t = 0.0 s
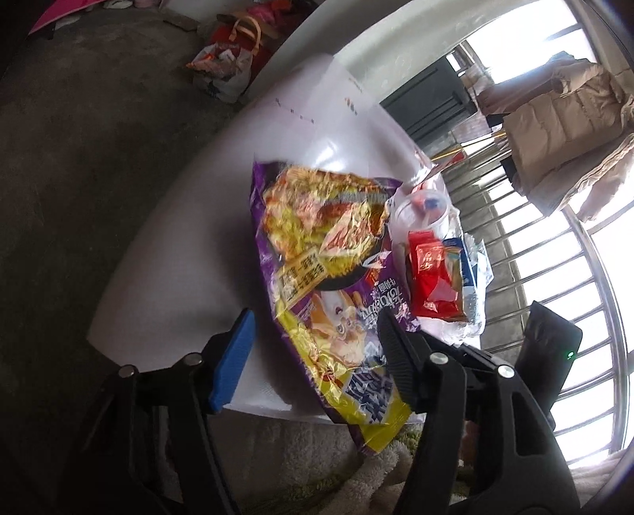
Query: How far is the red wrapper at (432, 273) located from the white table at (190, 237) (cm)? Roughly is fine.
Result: I'd say 25 cm.
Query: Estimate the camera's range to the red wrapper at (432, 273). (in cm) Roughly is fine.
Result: It's roughly 26 cm from the lens.
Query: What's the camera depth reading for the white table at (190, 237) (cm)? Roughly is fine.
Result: Maybe 13 cm.
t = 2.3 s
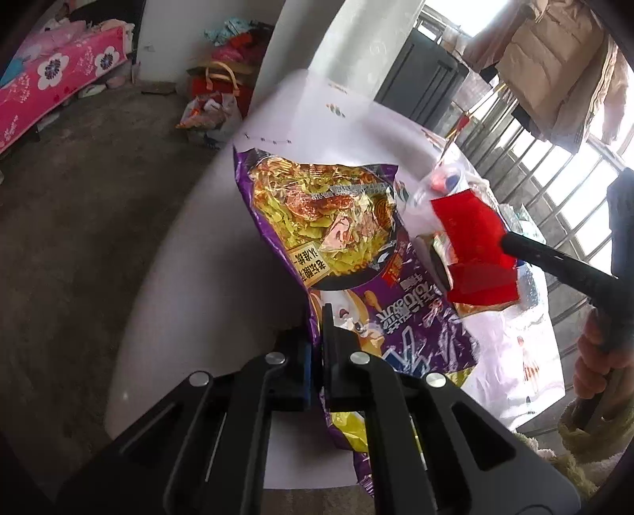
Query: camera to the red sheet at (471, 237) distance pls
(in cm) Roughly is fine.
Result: Close to 18 cm.
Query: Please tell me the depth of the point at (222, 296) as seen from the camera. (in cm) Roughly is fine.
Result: Estimated at 14 cm.
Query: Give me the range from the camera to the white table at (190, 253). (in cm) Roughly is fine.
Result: It's 14 cm away.
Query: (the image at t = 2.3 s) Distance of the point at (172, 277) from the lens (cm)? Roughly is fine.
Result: About 13 cm from the camera.
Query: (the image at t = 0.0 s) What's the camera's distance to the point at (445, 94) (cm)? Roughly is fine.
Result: Somewhere near 81 cm.
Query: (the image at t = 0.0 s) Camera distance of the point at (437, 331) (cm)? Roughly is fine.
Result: Its depth is about 30 cm.
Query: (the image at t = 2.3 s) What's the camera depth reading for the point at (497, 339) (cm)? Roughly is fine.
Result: I'd estimate 20 cm.
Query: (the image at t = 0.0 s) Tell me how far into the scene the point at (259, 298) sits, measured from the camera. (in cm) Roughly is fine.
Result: Around 15 cm.
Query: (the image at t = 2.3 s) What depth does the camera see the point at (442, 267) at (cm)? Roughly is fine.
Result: I'd say 19 cm.
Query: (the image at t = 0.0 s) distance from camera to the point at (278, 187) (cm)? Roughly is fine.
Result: 15 cm, roughly.
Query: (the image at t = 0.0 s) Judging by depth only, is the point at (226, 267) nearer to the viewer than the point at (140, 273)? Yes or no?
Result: No
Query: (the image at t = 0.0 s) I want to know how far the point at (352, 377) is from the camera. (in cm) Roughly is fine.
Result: The depth is 15 cm.
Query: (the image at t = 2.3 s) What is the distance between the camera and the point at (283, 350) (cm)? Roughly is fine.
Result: Maybe 9 cm.
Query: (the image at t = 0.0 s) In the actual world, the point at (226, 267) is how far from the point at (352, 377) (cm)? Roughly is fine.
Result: 11 cm
